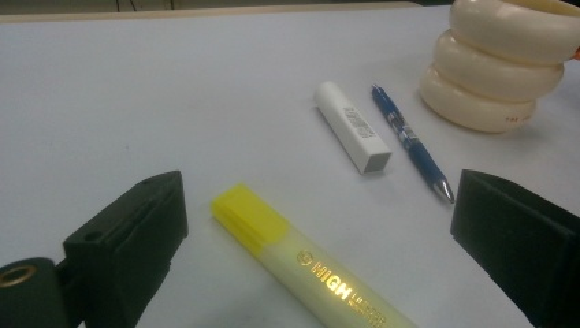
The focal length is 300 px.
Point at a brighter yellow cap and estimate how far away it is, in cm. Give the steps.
Location: (242, 212)
Edges: (233, 234), (263, 202)
Size in pixels = √((263 - 233)² + (234 - 202)²) = 44 px
Actual size ≈ 2.2 cm
Depth = focal length × actual size / size in pixels = 300 × 2.2 / 44 = 15.0 cm
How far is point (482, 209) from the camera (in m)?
0.08
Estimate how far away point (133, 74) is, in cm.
26.3
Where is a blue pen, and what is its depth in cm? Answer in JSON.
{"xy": [423, 161], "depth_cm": 21.0}
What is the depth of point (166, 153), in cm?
19.6
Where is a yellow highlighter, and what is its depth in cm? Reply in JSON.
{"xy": [341, 301], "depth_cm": 12.3}
